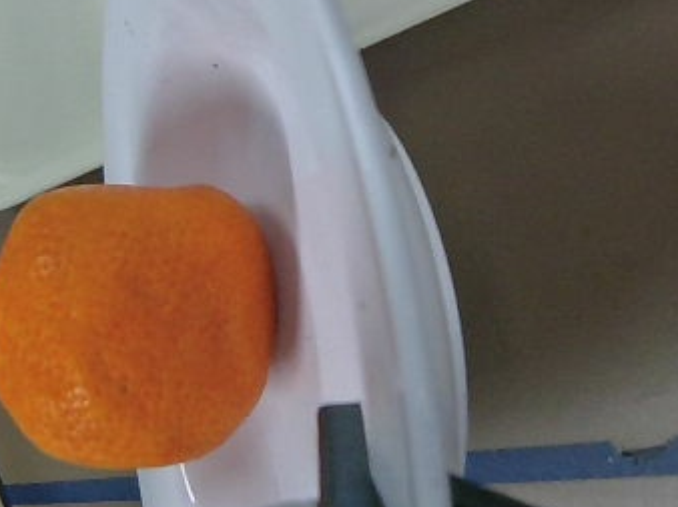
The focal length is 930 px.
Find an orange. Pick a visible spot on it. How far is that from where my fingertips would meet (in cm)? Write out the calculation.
Where the fingertips would meet: pixel (373, 464), depth ≈ 16.0 cm
Orange: pixel (129, 313), depth ≈ 18.6 cm
Forward = object depth - fingertip depth = 18.6 - 16.0 = 2.6 cm
Right of the fingertips ≈ -4.7 cm
Down from the fingertips ≈ -2.1 cm
Straight-line distance = √(forward² + right² + down²) = √(2.6² + (-4.7)² + (-2.1)²) = 5.8 cm
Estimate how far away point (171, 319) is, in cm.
19.0
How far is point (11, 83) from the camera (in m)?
0.340
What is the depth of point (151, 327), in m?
0.187
